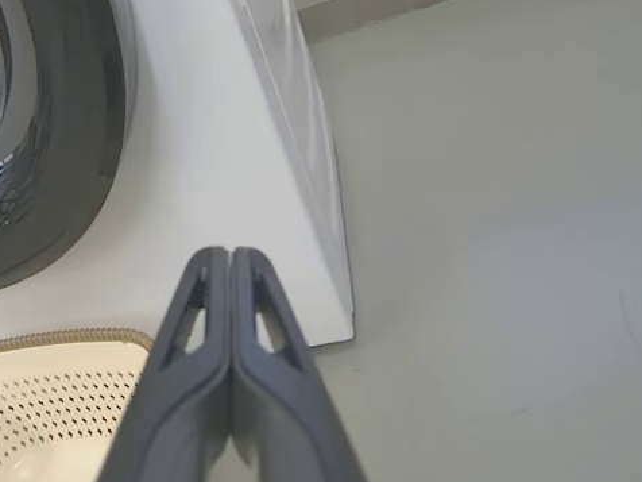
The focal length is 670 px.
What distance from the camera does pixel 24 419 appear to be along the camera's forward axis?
25.05 inches

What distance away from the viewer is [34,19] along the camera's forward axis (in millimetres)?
379

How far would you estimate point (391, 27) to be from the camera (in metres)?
1.150

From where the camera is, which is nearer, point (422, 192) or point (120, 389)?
point (120, 389)

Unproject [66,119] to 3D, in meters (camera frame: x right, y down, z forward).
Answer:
(-0.170, -0.080, 0.421)

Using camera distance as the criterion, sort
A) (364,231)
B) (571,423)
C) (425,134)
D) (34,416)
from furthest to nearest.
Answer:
(425,134) → (364,231) → (34,416) → (571,423)

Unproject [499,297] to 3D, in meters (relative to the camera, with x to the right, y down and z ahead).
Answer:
(0.159, 0.050, 0.654)

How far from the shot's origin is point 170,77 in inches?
17.70

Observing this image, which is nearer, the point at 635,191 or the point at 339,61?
the point at 635,191

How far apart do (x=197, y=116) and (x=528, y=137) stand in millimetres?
479

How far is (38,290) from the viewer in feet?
1.896

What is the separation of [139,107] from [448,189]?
0.424 m

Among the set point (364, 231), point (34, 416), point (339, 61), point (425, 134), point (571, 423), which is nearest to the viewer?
point (571, 423)

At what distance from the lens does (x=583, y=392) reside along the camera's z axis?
56.5 cm

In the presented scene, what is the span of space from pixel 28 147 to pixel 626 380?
48.1 cm

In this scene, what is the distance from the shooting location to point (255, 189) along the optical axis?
1.697ft

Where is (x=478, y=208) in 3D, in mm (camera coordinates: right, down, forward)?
(165, -36, 752)

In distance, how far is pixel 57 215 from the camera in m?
0.464

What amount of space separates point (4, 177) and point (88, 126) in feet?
0.330

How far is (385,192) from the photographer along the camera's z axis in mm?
808

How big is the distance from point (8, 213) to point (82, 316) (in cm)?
15.7

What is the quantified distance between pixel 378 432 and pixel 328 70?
0.667 metres

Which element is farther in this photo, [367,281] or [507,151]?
[507,151]
